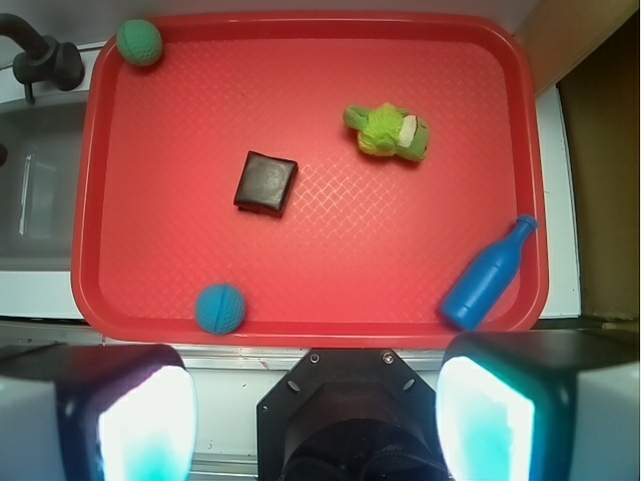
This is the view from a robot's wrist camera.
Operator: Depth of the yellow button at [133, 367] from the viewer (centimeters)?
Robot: There isn't a yellow button in this view.
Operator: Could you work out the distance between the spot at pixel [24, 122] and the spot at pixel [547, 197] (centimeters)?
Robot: 59.3 centimetres.
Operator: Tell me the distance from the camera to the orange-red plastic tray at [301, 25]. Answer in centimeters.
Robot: 33.3 centimetres.
